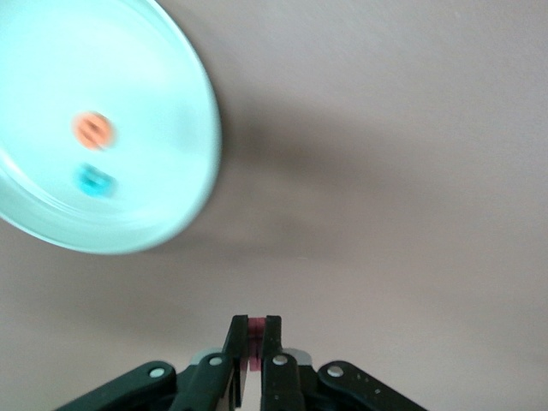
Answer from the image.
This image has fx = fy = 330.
Please tell me the depth of point (229, 103) as seen from the camera. (Unit: cm) Tell me briefly.
=> Somewhere near 23.4 centimeters.
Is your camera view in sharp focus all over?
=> No, the plate and the small items on it look blurry.
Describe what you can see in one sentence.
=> A pale turquoise plate holding a small orange item and a small blue item sits on a plain light surface, with my black gripper at the bottom of the view.
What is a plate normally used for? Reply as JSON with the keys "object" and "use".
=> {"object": "plate", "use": "holding or serving food"}
Measure the straight-line distance from the green plate at (184, 201) to point (372, 50). (Unit: cm) Tell me briefly.
=> 16.8 centimeters
Checking: how far is the green plate at (184, 201) from my camera right now (cm)? Tell me briefly.
=> Depth: 25.1 centimeters.
what is distance of point (319, 246) to the camera
(Unit: cm) Tell me briefly.
=> Looks like 27.8 centimeters.
